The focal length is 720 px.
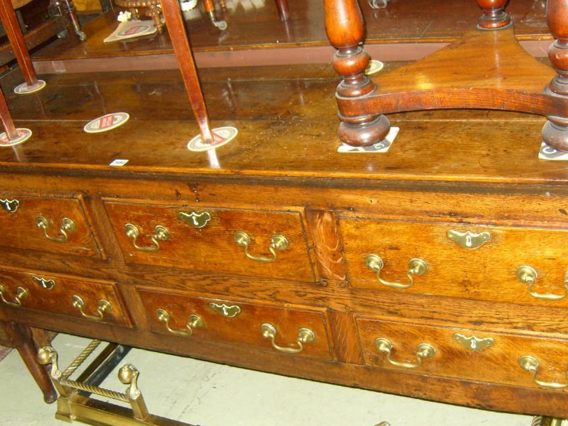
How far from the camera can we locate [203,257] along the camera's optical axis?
1742mm

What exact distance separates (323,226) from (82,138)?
2.41 ft

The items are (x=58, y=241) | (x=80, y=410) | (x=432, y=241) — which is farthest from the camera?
(x=80, y=410)

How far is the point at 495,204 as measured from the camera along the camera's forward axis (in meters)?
1.32

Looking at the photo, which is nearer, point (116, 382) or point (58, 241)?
point (58, 241)

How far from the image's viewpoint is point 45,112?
83.1 inches

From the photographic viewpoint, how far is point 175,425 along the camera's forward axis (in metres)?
2.15

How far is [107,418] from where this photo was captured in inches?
89.2

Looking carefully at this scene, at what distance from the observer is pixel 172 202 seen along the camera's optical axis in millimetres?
1685

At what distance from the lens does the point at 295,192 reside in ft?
4.97

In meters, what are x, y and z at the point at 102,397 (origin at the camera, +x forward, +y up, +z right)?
(2.52, -0.65, -0.64)

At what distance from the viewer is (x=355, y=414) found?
7.20 feet

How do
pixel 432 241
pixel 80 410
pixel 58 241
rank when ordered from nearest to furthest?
1. pixel 432 241
2. pixel 58 241
3. pixel 80 410

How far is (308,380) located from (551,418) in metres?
0.81

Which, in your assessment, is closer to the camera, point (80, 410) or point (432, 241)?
point (432, 241)

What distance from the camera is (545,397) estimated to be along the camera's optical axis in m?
1.53

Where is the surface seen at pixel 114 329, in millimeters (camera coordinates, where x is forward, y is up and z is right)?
(2091, -338, -491)

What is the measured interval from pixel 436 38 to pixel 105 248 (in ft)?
3.28

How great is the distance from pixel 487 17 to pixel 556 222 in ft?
1.84

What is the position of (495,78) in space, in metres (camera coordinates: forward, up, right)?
(1.37, 0.26, 0.41)

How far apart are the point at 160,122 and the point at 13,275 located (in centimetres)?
70

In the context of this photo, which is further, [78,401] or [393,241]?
[78,401]

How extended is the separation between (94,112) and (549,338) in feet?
4.37
